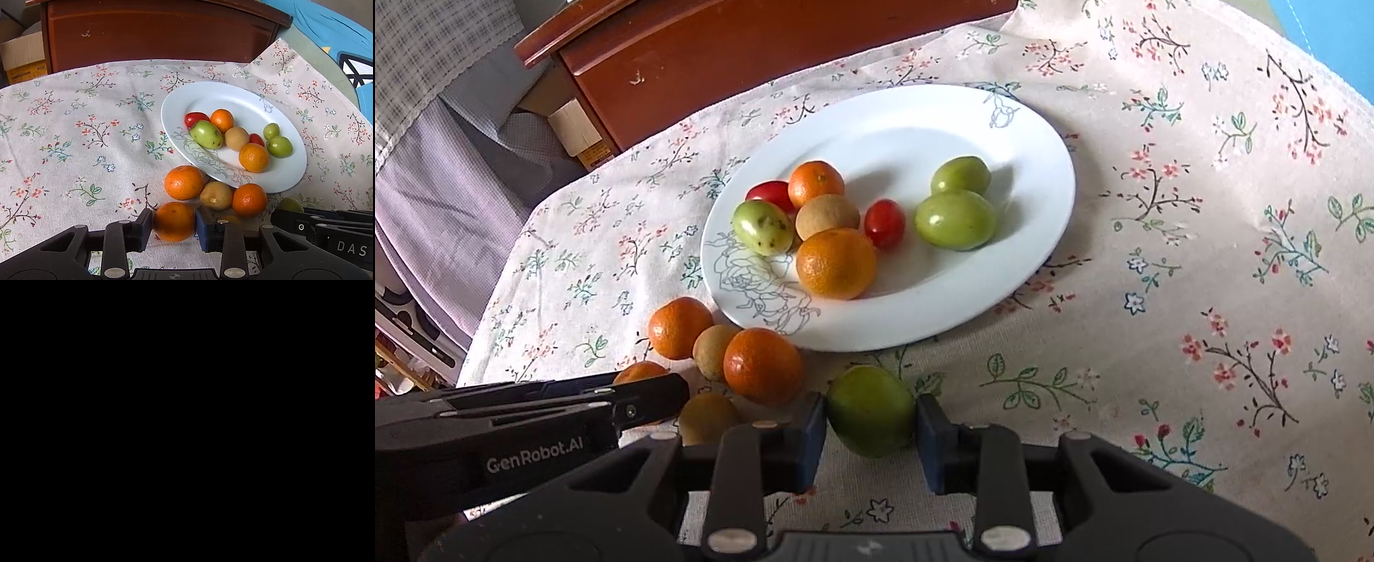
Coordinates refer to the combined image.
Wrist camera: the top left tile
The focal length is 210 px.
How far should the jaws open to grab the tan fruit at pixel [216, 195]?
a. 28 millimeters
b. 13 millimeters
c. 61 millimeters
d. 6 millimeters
a.
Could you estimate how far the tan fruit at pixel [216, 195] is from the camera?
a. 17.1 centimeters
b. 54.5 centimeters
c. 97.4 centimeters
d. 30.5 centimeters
a.
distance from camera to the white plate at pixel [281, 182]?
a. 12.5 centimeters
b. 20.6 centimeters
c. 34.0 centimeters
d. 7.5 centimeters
b.
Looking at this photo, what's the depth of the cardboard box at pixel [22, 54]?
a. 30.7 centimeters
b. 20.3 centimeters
a.
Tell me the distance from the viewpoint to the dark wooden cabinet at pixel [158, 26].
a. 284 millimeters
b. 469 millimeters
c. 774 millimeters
a.
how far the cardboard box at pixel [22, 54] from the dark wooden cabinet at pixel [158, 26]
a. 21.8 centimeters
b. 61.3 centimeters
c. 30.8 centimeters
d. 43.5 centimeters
c.
